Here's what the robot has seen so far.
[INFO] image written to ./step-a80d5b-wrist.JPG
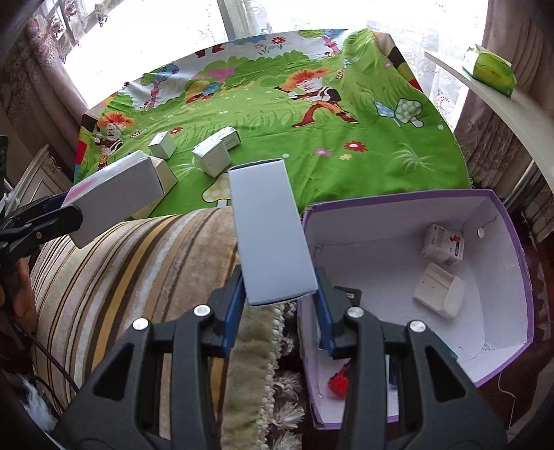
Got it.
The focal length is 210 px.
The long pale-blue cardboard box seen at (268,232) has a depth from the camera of 112 millimetres.
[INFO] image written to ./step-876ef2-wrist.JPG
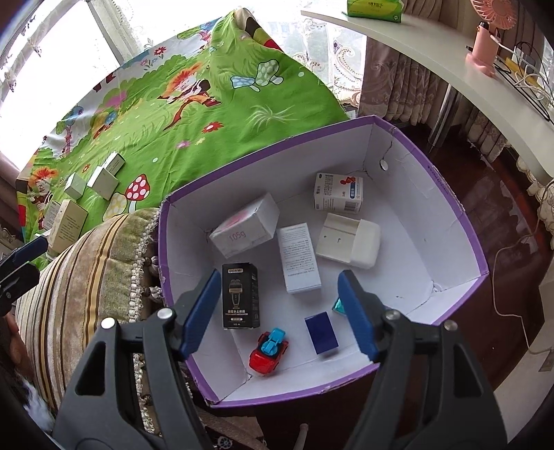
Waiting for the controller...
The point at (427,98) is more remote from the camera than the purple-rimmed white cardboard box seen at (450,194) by 587 millimetres.
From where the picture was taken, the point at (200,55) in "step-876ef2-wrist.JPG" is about 424 millimetres away.
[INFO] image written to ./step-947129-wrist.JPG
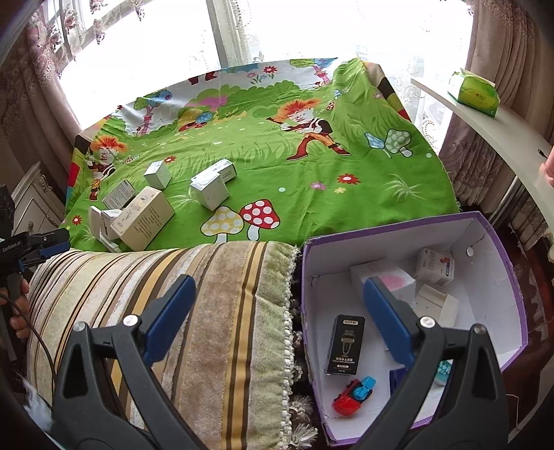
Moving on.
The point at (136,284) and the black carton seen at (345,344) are 245 millimetres apart.
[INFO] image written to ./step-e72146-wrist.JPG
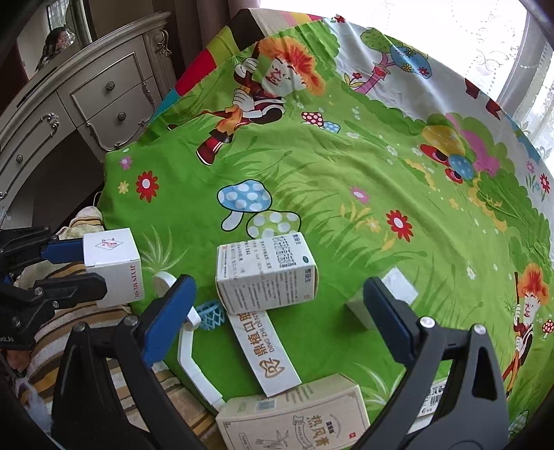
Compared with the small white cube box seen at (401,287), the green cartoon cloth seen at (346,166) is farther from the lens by 117 millimetres.
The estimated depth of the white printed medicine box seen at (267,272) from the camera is 133 millimetres.
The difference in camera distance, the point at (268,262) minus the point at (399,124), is -157 millimetres.
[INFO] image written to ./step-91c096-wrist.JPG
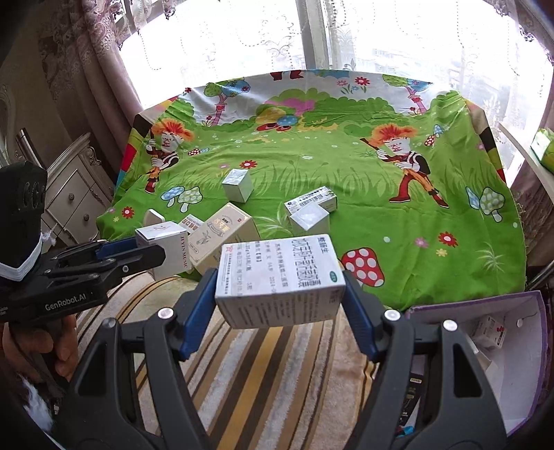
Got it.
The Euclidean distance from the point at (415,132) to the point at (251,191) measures 406 millimetres.
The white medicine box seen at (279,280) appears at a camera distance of 101 millimetres.
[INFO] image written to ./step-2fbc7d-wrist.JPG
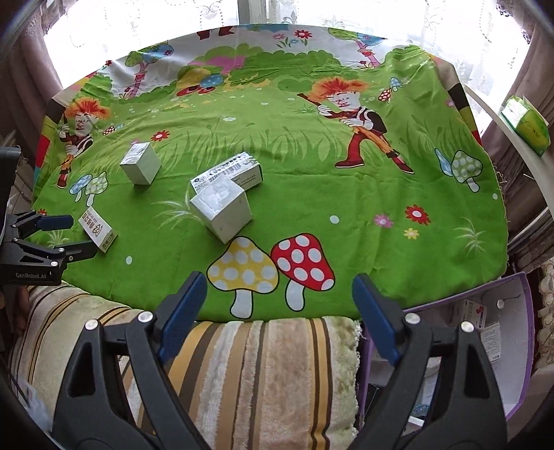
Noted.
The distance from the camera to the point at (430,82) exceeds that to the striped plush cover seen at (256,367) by 149 millimetres.
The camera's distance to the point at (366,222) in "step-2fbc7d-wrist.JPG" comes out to 209 millimetres.
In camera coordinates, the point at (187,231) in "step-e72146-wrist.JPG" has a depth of 193 millimetres.
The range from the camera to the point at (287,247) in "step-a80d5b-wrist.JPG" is 108 millimetres.
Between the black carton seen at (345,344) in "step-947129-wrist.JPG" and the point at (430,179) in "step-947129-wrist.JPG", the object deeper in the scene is the point at (430,179) in "step-947129-wrist.JPG".
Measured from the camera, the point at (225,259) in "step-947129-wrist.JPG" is 188 millimetres away.
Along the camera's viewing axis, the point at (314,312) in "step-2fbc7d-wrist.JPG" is 164 millimetres out.
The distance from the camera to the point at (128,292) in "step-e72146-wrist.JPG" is 109 millimetres.
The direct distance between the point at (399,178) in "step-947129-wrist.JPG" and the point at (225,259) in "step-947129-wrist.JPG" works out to 271 millimetres.
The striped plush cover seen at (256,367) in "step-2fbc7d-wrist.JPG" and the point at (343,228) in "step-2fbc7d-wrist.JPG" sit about 151 millimetres from each other.
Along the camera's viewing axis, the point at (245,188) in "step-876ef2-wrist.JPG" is 278 millimetres out.
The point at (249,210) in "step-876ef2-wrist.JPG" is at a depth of 241 millimetres.
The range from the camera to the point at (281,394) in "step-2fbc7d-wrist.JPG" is 86 millimetres.
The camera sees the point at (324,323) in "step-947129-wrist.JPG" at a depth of 282 millimetres.
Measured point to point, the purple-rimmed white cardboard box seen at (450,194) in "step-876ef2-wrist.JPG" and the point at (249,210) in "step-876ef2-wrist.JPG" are 227 millimetres apart.
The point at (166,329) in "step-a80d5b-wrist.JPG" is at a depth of 68 millimetres.
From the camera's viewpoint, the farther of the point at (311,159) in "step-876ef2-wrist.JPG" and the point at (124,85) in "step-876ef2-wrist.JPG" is the point at (124,85) in "step-876ef2-wrist.JPG".
